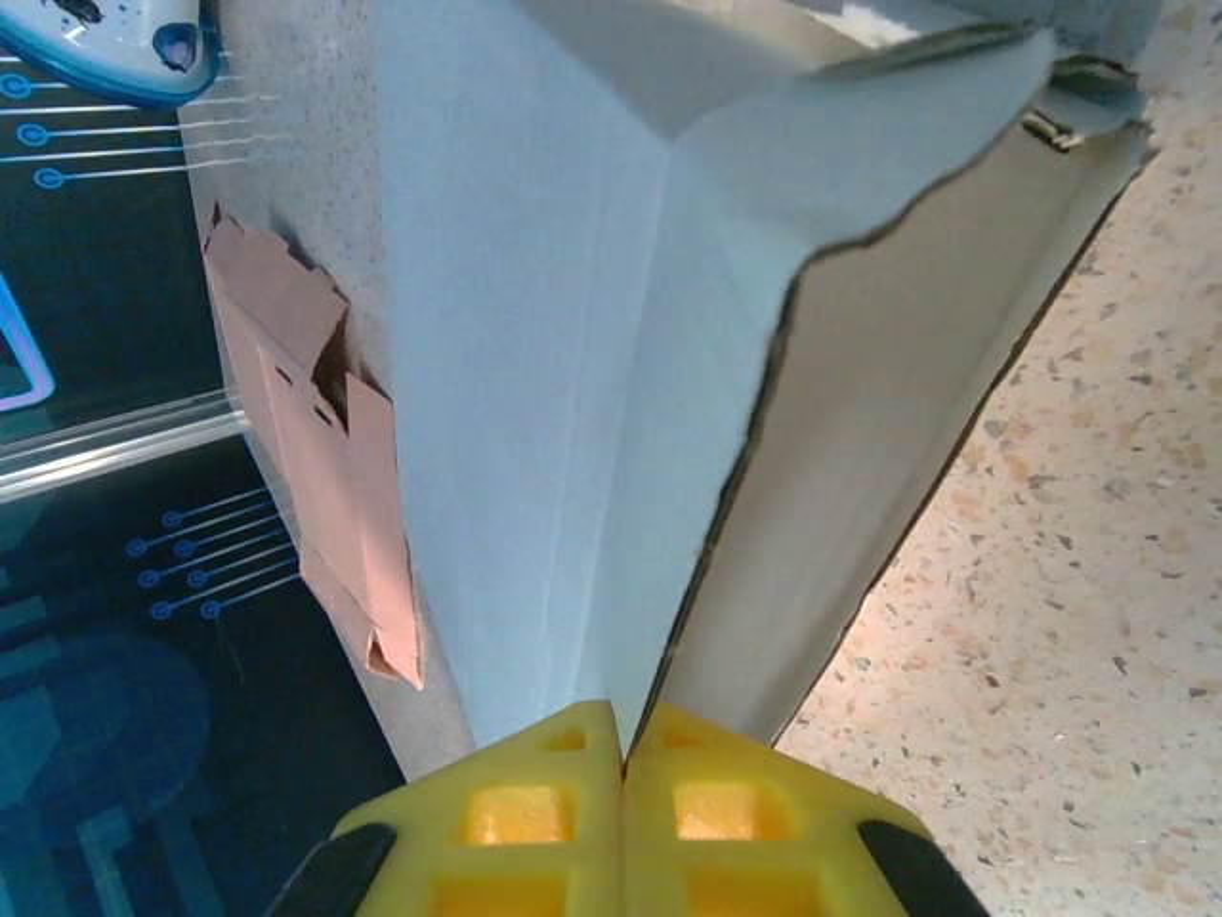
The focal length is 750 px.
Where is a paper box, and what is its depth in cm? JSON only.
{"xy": [319, 421], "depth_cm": 39.5}
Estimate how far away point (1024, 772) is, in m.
0.12
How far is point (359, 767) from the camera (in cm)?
71.5
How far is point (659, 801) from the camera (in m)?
0.07
